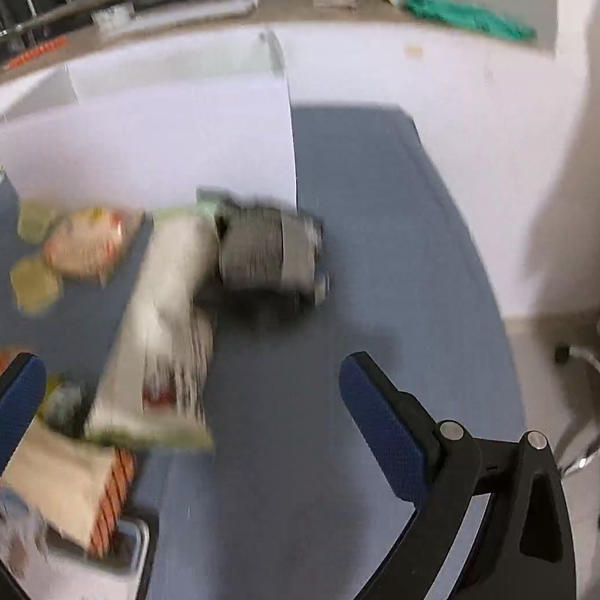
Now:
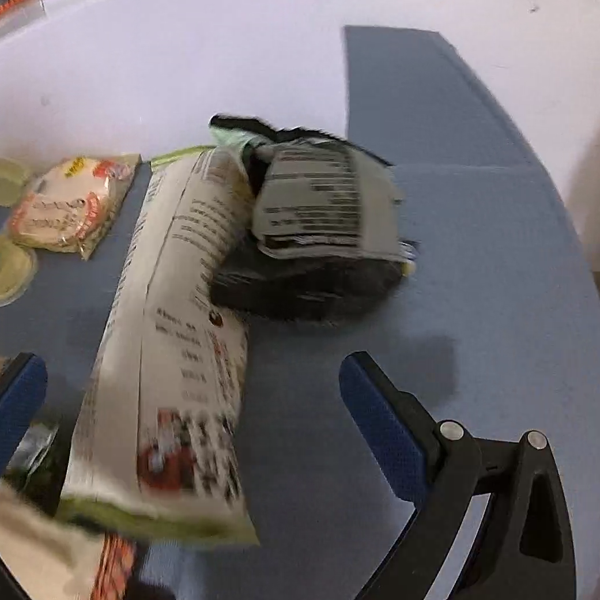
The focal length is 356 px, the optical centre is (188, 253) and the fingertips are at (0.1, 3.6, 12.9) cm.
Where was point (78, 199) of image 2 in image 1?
[98, 239]
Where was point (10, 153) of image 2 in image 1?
[40, 197]
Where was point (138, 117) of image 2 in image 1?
[144, 180]
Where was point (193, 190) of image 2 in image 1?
[182, 242]
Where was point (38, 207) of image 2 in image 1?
[67, 243]
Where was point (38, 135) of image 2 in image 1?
[63, 185]
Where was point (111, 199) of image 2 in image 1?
[123, 241]
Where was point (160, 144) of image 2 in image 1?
[160, 201]
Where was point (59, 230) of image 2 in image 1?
[83, 261]
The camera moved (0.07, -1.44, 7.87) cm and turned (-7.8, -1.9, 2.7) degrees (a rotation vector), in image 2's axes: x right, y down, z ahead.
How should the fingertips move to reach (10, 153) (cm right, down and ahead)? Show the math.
Same point in image 1: (40, 197)
Lens distortion: too large to triangulate
Estimated depth ≈ 25.1 cm
Right of the camera ≈ -14.3 cm
Down from the camera ≈ -8.1 cm
Offset = (right, down, depth) - fingertips = (-14.3, -8.1, 25.1) - (0.1, 3.6, 12.9) = (-14.4, -11.7, 12.2) cm
If I closed now, would that point be between the fingertips? no
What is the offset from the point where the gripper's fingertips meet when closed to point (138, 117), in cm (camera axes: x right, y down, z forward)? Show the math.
Same point in image 1: (144, 180)
Lens distortion: too large to triangulate
Estimated depth ≈ 20.7 cm
Right of the camera ≈ -3.1 cm
Down from the camera ≈ -8.4 cm
Offset = (right, down, depth) - fingertips = (-3.1, -8.4, 20.7) - (0.1, 3.6, 12.9) = (-3.2, -12.0, 7.8) cm
If I closed now, would that point be between the fingertips? no
